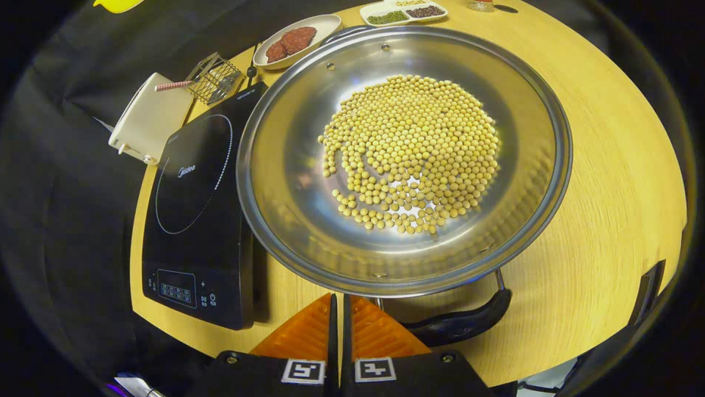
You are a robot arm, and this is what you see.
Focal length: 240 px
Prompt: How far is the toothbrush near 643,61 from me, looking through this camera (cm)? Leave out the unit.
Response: toothbrush not visible

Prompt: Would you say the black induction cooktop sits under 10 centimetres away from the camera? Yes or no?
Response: no

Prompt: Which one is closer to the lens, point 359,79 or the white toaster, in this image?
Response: point 359,79

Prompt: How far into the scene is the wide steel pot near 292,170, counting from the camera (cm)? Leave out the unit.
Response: 21.4

